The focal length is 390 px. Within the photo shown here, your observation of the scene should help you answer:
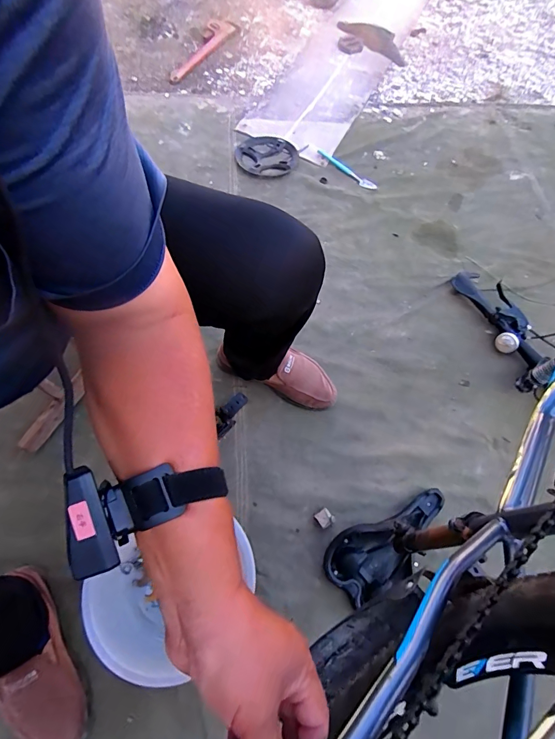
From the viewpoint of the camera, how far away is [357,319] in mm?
909

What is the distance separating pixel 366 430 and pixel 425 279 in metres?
0.43

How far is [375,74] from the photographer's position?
1343 millimetres

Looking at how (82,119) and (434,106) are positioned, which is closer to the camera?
(82,119)

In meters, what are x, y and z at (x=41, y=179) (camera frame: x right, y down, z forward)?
(-0.102, -0.082, 0.166)

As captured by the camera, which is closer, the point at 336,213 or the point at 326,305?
the point at 326,305

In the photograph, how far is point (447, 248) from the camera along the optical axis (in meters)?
1.01

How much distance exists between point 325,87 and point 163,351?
139.1cm

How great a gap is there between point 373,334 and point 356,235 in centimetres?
29.3

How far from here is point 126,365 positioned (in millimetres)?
274

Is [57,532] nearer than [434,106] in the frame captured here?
Yes

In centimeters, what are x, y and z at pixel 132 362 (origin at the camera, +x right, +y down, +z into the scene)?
(-10.2, -0.5, 27.4)

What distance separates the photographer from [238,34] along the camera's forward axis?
1402mm

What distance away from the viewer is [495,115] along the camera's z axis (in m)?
1.25

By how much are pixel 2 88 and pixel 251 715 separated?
13.31 inches

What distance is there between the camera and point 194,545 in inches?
10.43

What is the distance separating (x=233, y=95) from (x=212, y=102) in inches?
3.24

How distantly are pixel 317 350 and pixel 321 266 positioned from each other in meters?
0.46

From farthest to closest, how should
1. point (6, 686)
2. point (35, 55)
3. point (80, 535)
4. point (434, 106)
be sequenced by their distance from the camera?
point (434, 106), point (6, 686), point (80, 535), point (35, 55)

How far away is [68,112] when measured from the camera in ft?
0.53

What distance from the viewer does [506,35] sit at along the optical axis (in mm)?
1485

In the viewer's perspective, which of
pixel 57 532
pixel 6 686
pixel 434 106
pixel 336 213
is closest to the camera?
pixel 6 686

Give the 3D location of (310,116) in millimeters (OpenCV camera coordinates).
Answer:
(106, -801, 1211)
